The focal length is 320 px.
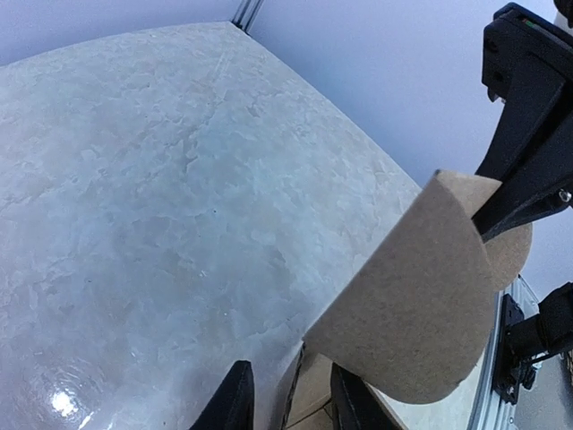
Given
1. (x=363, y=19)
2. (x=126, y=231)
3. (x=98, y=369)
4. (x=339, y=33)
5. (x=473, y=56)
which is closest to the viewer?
(x=98, y=369)

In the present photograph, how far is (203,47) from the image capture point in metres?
0.443

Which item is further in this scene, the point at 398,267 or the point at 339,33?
the point at 339,33

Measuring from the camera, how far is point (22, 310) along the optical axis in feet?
0.528

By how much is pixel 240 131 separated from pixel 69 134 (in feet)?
0.644

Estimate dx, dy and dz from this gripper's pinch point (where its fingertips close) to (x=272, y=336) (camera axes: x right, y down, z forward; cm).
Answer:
(-1.4, 4.8, 15.3)

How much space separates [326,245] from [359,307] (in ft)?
0.857

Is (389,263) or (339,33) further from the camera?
(339,33)

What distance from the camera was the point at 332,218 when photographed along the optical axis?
0.360m

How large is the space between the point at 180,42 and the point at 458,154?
509 millimetres

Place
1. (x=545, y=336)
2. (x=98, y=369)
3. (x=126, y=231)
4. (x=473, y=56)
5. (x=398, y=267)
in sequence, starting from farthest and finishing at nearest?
(x=473, y=56) > (x=545, y=336) > (x=126, y=231) > (x=98, y=369) > (x=398, y=267)

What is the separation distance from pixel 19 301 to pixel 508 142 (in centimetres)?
28.8

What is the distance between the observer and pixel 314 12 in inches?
20.24

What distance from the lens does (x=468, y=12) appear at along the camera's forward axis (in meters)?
0.378

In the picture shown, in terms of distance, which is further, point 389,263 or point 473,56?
point 473,56

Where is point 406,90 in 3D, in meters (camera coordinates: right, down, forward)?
(0.211, -0.222, 0.504)

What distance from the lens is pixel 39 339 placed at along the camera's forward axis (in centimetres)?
15.8

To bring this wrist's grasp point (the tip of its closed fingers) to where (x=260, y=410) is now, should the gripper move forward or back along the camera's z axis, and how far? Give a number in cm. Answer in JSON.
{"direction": "forward", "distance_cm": 11.2}

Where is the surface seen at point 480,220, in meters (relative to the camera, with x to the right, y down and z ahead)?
(0.064, 0.002, 0.092)

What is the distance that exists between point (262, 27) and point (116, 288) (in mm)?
591

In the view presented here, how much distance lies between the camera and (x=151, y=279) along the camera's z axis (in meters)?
0.226

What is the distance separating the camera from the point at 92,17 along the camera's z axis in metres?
0.324

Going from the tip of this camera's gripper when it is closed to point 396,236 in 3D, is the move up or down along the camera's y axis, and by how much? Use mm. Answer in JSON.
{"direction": "up", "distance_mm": 47}

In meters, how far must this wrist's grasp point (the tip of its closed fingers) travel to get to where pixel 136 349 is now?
0.151

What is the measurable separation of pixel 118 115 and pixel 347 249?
0.952 feet

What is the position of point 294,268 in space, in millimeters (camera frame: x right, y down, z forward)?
(6, 50, 295)

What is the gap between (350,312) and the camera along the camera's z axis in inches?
2.87
